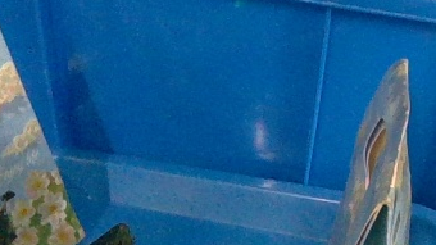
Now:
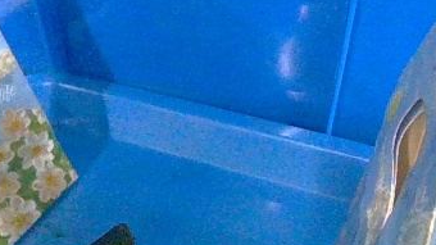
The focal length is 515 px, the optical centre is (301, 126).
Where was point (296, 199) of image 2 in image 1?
[281, 242]
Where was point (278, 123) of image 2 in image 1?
[259, 178]
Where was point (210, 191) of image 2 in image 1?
[205, 241]
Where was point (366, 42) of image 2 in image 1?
[333, 102]
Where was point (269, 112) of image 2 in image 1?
[254, 169]
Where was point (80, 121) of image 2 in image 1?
[82, 189]
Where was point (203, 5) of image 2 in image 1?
[197, 80]
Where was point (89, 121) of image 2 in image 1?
[90, 188]
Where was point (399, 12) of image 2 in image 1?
[357, 75]
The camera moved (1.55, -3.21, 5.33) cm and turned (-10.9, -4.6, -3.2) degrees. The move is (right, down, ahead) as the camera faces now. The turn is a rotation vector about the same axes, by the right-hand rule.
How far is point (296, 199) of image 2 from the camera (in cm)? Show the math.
Match in image 1: (281, 242)
Lens distortion: small
Corrected for the turn = (281, 242) rotated by (10.9, 4.6, 3.2) degrees = (319, 142)
Disparity in y = 142 - 199 = -57 px
Pixels from centre = 142 - 126 = 16 px
Depth = (focal length * move down - pixels from centre * move ahead) / disparity = (515 * (-3.21) - 16 * 5.33) / (-57) = (-1653.15 - 85.28) / (-57) = -1738.43 / (-57) = 30.5 cm
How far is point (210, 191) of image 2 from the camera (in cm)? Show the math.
Match in image 1: (205, 241)
Lens distortion: small
Corrected for the turn = (205, 241) rotated by (10.9, 4.6, 3.2) degrees = (246, 136)
Disparity in y = 136 - 191 = -55 px
Pixels from centre = 136 - 126 = 10 px
Depth = (focal length * move down - pixels from centre * move ahead) / disparity = (515 * (-3.21) - 10 * 5.33) / (-55) = (-1653.15 - 53.3) / (-55) = -1706.45 / (-55) = 31.0 cm
